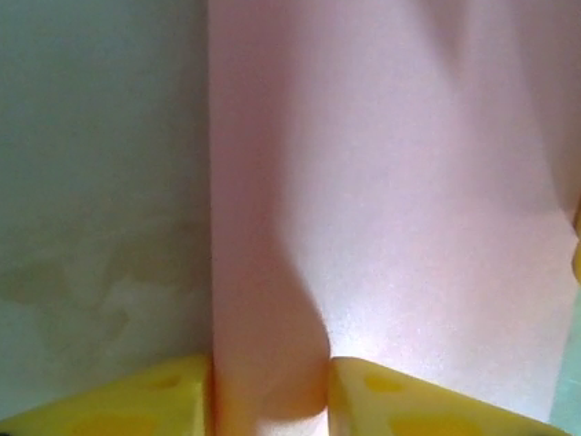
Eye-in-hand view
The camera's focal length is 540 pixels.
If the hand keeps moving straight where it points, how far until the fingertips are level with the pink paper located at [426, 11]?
2.1 cm
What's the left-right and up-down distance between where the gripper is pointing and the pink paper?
2.4 cm to the right, then 5.9 cm up
